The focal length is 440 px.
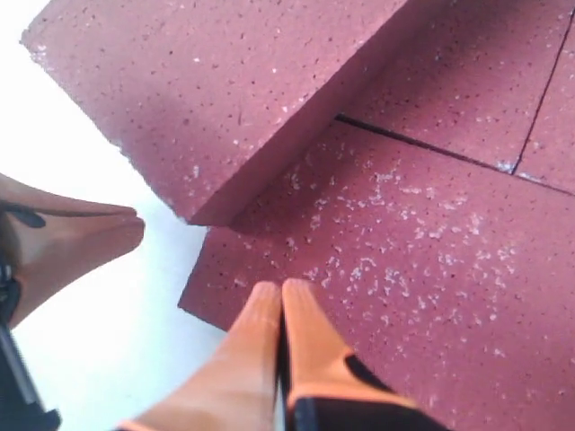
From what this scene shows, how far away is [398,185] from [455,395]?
0.314 ft

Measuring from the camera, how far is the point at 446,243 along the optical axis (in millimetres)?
202

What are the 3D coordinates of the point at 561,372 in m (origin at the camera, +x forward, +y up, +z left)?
(0.188, -0.074, -0.116)

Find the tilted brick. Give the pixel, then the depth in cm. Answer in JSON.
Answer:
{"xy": [225, 90], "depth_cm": 17.7}

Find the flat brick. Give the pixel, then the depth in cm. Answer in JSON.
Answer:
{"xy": [404, 287], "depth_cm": 20.4}

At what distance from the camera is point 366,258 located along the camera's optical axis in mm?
209

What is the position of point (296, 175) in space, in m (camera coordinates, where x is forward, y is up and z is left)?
(0.219, 0.011, -0.005)

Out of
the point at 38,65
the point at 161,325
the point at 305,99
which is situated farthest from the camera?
the point at 161,325

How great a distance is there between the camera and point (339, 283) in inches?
8.26

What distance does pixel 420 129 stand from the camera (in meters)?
0.21

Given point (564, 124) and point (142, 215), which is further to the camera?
point (142, 215)

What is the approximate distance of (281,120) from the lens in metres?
0.17

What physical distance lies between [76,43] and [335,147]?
0.407ft

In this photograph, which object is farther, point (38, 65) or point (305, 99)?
point (38, 65)

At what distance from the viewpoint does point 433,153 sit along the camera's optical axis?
0.681ft

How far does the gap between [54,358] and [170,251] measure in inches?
4.04

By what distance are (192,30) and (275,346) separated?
14.2 cm

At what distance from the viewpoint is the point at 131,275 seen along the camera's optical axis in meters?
0.28

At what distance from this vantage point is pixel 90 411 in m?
0.28
